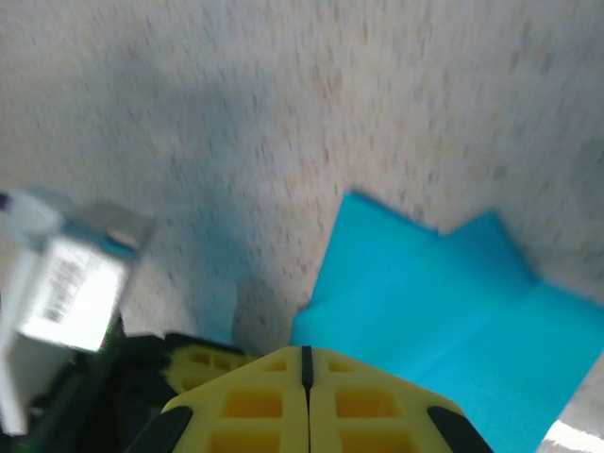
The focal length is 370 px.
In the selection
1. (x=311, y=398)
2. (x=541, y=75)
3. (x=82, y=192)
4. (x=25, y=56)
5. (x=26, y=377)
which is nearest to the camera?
(x=311, y=398)

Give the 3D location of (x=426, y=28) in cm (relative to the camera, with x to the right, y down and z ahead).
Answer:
(4.1, -6.7, 12.1)

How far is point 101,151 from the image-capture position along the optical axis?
0.923 feet

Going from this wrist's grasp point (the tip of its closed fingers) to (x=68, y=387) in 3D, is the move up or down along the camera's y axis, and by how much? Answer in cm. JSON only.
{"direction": "down", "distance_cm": 2.4}

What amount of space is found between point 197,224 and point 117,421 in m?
0.11

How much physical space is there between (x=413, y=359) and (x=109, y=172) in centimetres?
25.2

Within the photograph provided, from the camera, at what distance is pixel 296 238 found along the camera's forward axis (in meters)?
0.17

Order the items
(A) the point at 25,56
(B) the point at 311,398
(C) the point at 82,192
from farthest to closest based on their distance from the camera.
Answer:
(A) the point at 25,56 > (C) the point at 82,192 > (B) the point at 311,398

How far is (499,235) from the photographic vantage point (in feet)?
0.37

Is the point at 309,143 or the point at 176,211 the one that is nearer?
the point at 309,143

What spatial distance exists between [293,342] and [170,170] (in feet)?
0.42

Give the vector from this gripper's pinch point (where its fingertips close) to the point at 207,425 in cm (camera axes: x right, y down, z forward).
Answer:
(-1.7, -0.4, -3.5)

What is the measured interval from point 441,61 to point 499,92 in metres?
0.02

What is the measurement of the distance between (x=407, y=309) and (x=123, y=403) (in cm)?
11.0

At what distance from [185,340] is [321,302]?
0.07m

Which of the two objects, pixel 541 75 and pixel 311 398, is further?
pixel 541 75

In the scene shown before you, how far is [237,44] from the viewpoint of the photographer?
177 mm

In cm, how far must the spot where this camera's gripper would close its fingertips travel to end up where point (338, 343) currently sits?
6.5

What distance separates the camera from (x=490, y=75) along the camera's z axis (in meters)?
0.11

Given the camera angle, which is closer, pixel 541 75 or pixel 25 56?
pixel 541 75

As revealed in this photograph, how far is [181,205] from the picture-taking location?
8.69 inches

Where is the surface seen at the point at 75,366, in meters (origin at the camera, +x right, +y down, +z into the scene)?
(-0.093, 0.056, 0.149)

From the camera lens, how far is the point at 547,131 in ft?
0.34

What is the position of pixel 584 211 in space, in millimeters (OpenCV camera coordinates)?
(77, -5, 100)

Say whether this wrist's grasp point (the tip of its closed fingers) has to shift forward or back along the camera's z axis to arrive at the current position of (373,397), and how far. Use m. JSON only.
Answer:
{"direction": "back", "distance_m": 0.023}

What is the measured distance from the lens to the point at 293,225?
0.17 meters

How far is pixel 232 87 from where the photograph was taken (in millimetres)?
182
